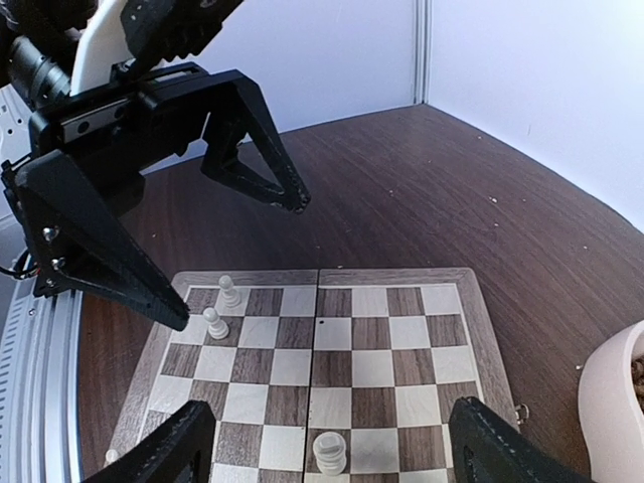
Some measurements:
Prompt: whats the distance gripper tips -> the checkered wooden board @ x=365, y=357
Tell me briefly.
Response: The gap is 15.0 centimeters.

Prompt: How far does the TCP still need to travel forward to reach the level of the corner pawn @ x=217, y=327? Tell me briefly.
Response: About 13.9 centimeters.

Prompt: How far is the corner pawn @ x=217, y=327 displaced sideways from the gripper fingers? Tell me briefly.
Response: Roughly 8.7 centimeters left.

